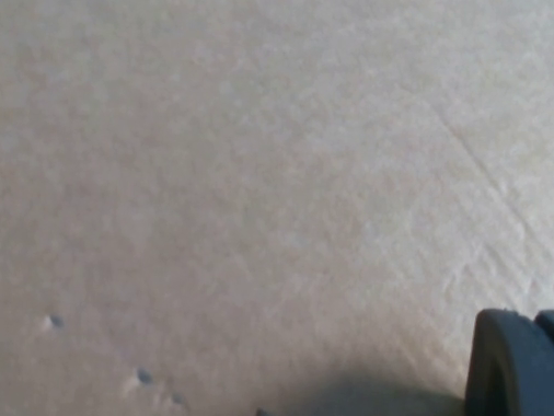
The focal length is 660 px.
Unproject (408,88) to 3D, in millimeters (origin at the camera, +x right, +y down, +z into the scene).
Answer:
(32, -29, 164)

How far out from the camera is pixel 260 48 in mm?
161

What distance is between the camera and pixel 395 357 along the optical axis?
127 mm

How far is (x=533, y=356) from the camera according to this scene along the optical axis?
98mm

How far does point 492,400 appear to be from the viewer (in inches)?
4.03

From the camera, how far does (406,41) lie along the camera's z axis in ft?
0.57

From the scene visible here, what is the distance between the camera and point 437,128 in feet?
0.52

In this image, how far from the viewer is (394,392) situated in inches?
4.85

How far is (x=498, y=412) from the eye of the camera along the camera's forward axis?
0.324ft

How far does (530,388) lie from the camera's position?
9.0cm

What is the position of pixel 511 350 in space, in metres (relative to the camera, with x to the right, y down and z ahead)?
(0.035, 0.021, 0.099)
